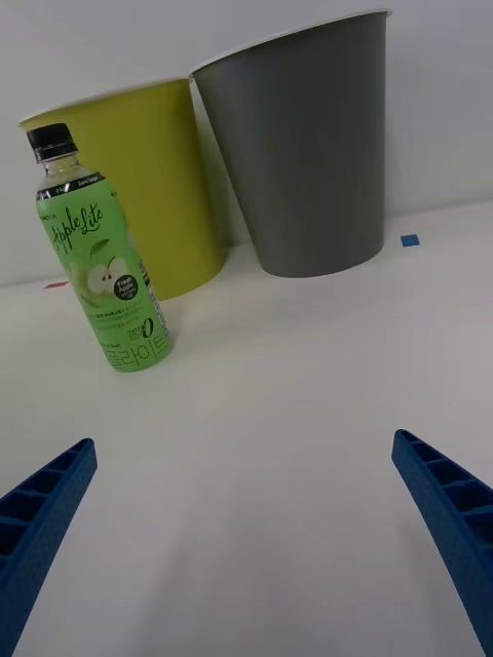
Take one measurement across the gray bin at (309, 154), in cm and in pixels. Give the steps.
Physical size ≈ 23.7 cm
Opposite edges: (284, 33), (363, 262)
Apparent size = √((363 − 284)² + (262 − 33)²) = 242 px
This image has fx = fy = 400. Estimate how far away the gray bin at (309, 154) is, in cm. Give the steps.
Depth = focal length × physical size / apparent size = 400 × 23.7 / 242 = 39.2 cm
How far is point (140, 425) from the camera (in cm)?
29.9
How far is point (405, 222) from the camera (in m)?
0.545
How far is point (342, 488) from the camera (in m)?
0.212
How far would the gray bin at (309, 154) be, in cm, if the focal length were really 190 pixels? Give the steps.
Depth = focal length × physical size / apparent size = 190 × 23.7 / 242 = 18.6 cm
